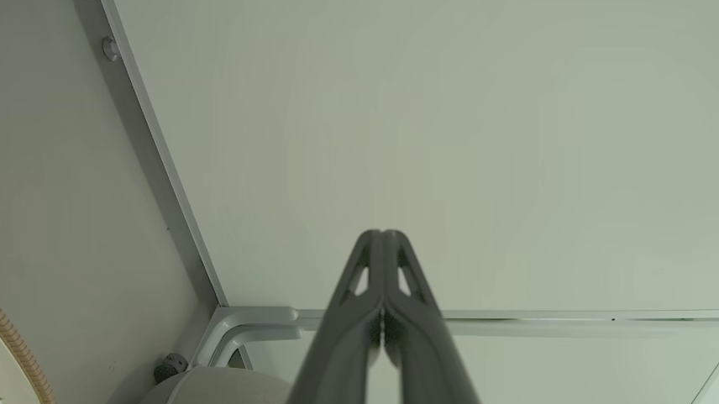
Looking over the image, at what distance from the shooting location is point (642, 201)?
66.9cm

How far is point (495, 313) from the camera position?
86.3 centimetres

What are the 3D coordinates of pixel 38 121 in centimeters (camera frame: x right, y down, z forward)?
(-43.6, -11.0, 56.0)

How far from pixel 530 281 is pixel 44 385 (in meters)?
0.771

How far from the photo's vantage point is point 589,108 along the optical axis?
597mm

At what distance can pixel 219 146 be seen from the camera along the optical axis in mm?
711

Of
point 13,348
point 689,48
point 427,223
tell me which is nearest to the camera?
point 13,348

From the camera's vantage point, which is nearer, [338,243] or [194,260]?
[338,243]

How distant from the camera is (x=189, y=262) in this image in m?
0.928

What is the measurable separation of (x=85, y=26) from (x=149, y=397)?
609 mm

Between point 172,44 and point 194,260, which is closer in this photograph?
point 172,44

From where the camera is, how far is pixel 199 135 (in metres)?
0.704

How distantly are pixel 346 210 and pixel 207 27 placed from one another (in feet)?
1.203

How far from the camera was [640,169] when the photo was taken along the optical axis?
63.7 cm

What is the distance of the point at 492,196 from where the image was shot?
70.4cm

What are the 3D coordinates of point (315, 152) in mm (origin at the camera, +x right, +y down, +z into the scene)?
(-72, -84, 699)

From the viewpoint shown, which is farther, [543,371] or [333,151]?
[543,371]

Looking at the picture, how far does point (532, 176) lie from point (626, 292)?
1.155ft

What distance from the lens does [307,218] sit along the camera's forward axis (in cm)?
77.8

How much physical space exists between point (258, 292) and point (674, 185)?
81.2cm

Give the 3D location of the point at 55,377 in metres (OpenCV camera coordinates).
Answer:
(-0.431, 0.249, 0.567)

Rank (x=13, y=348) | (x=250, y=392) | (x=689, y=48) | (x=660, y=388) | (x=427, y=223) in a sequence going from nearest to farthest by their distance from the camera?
(x=13, y=348), (x=689, y=48), (x=250, y=392), (x=427, y=223), (x=660, y=388)

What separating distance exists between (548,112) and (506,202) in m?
0.168
